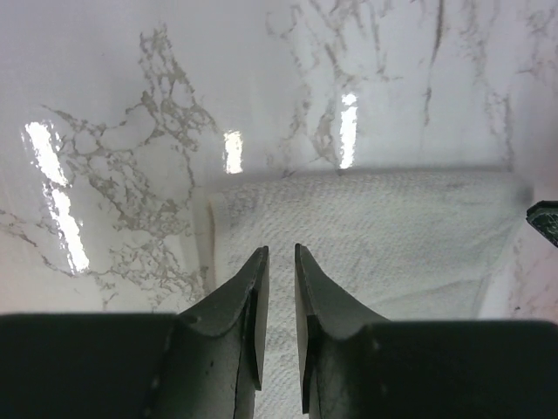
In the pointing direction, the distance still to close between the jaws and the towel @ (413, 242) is 5 centimeters.
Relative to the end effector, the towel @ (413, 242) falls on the right.
